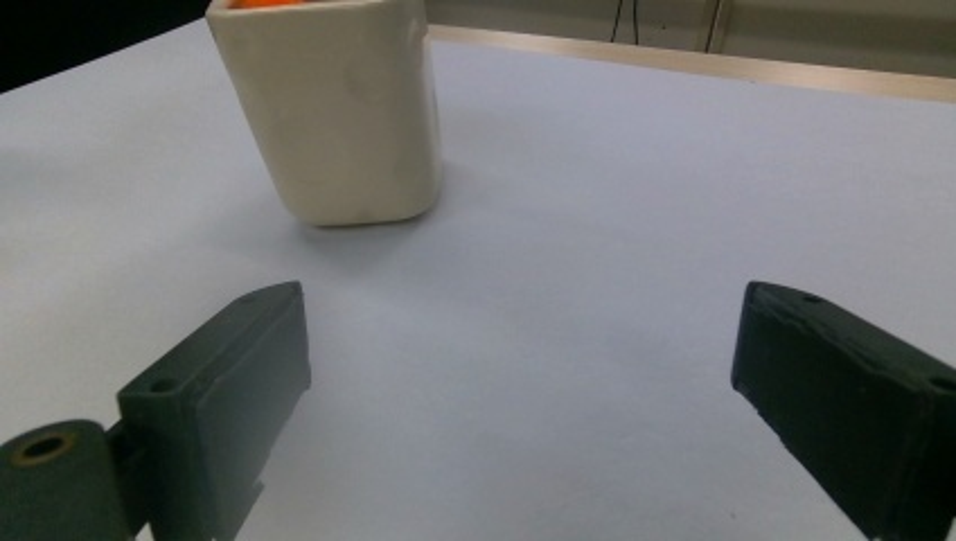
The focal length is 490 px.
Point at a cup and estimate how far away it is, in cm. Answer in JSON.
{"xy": [328, 61], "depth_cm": 18.9}
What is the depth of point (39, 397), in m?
0.190
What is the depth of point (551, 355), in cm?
18.8
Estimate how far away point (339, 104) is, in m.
0.201
